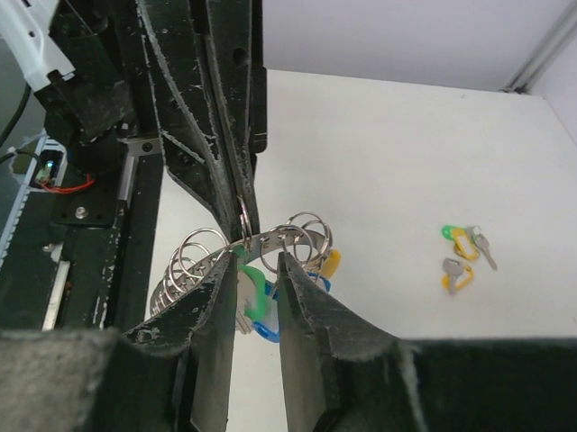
front-most of pixel (79, 328), pixel (394, 223): pixel (79, 328)
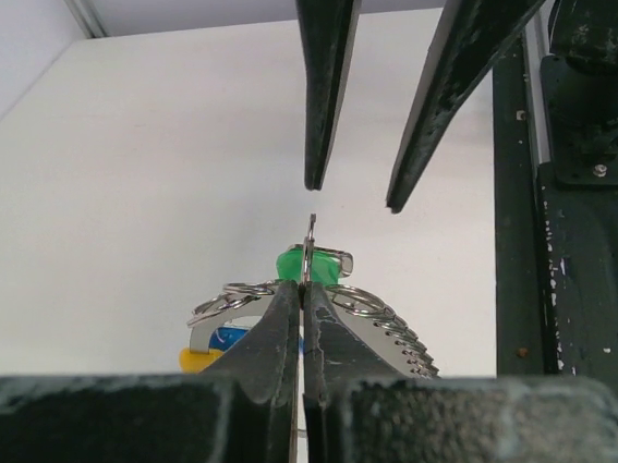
front-most of pixel (183, 71), pixel (446, 62): pixel (446, 62)
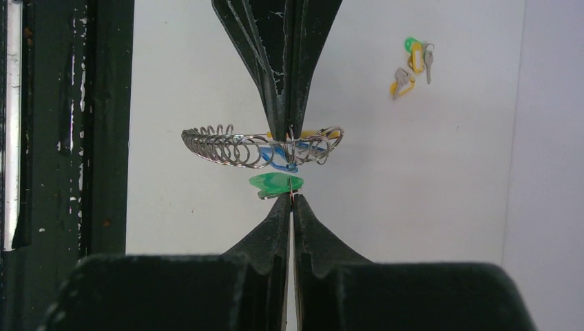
front-most of pixel (434, 180), pixel (102, 70): pixel (102, 70)
